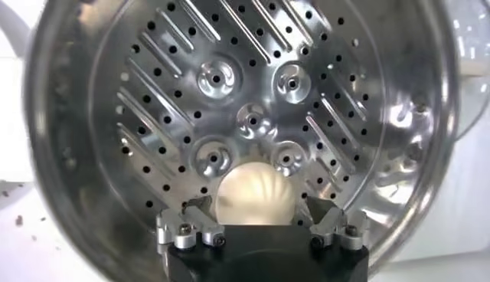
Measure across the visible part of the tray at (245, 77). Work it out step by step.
True size ≈ 31.7 cm
Edge pixels: (31, 140), (454, 140)
Apparent size = 454 − 31 = 423 px
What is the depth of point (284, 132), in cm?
25.6
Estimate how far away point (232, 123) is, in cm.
24.6
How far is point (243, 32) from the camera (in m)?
0.232
